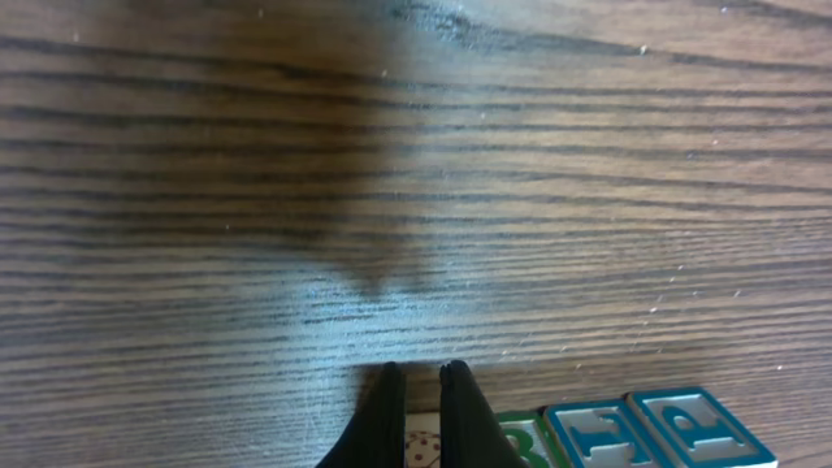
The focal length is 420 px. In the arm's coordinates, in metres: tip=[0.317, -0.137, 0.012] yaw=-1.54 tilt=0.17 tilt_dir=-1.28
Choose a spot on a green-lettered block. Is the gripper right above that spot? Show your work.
Green-lettered block: at (523, 446)
Where the gripper would land: (401, 326)
Gap right in the image ≈ 0.035 m
Gap up in the image ≈ -0.039 m
Image right, in the arm's axes = (cos(yaw), sin(yaw)) = (cos(-1.54), sin(-1.54)) = (0.031, -1.000)
Image up, in the arm's axes = (-sin(yaw), cos(yaw)) = (1.000, 0.031)
Move = gap right * image right + gap up * image up = 0.035 * (0.031, -1.000) + (-0.039) * (1.000, 0.031) = (-0.038, -0.036) m
Goal = tip + move = (0.317, -0.137) + (-0.038, -0.036) = (0.279, -0.173) m
Distance to move = sqrt((-0.038)^2 + (-0.036)^2) = 0.052 m
Lined up (within 0.02 m)? 0.052 >= 0.02, so no
